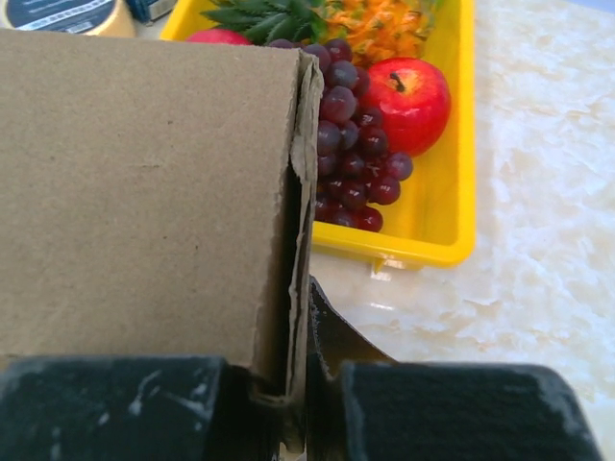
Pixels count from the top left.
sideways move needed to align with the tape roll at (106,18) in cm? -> left 17.4 cm
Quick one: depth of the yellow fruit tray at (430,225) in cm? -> 28.4 cm
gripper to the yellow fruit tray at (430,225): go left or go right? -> right
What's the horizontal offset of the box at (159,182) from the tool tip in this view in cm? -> left 2.5 cm
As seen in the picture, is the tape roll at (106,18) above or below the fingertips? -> above
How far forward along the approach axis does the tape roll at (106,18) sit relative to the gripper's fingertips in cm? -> 27.9 cm
